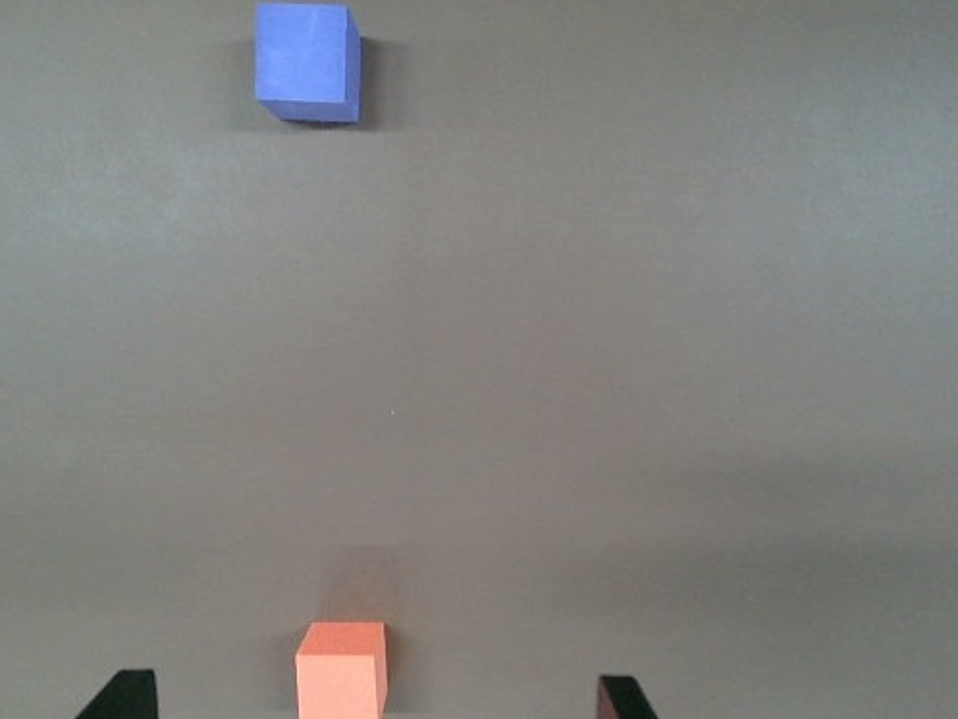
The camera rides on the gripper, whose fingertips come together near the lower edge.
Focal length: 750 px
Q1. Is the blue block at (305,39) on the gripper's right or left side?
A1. Hmm, left.

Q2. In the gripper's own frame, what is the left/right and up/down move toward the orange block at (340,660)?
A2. Move the gripper 0.055 m left and 0.167 m down.

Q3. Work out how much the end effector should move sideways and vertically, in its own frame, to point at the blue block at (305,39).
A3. Aligning the claw with the blue block at (305,39) in the end effector's frame takes 0.068 m left and 0.266 m up.

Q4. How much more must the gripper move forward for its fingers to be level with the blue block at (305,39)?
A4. Something like 0.350 m.

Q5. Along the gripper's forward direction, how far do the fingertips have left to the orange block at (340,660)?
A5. The orange block at (340,660): 0.377 m.

